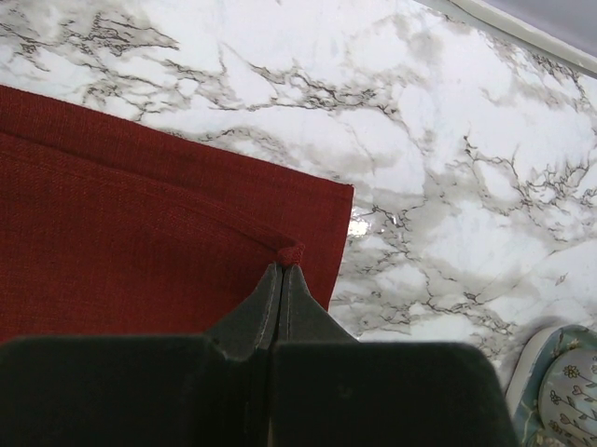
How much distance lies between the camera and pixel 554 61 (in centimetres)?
29.4

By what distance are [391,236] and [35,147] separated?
0.21 m

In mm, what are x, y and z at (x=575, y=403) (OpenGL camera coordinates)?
(222, -142, -292)

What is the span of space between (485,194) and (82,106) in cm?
27.4

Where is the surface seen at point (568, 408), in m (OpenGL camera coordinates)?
(0.219, -0.148, -0.296)

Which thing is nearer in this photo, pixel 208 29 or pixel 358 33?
pixel 208 29

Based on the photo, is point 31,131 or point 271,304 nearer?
point 271,304

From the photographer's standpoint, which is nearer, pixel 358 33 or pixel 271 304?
pixel 271 304

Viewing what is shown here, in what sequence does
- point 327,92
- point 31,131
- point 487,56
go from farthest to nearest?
point 487,56 → point 327,92 → point 31,131

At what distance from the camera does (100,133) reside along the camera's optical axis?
0.592 ft

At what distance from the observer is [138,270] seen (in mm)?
190

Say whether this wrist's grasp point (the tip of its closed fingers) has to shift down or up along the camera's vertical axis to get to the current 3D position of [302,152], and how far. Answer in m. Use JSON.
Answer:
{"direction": "up", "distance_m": 0.065}

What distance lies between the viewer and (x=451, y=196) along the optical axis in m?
0.27

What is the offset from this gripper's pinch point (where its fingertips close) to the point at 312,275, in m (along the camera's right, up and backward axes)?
(0.014, -0.011, -0.083)

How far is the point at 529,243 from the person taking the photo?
0.31m

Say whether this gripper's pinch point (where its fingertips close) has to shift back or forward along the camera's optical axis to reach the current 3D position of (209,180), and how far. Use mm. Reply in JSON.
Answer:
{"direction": "forward", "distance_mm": 53}

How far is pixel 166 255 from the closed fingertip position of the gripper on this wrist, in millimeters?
78

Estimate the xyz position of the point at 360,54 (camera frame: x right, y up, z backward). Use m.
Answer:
(0.038, 0.110, -0.230)

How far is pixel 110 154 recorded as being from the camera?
18.3cm

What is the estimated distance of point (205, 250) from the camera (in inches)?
7.81

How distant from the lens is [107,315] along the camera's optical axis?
0.19 meters

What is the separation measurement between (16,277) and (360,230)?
7.54 inches

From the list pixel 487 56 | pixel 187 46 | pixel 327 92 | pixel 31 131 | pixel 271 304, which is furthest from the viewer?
pixel 487 56

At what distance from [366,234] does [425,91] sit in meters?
0.11

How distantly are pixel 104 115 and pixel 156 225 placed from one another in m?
0.06

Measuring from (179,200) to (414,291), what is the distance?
0.18m

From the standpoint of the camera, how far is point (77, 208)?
0.18 metres
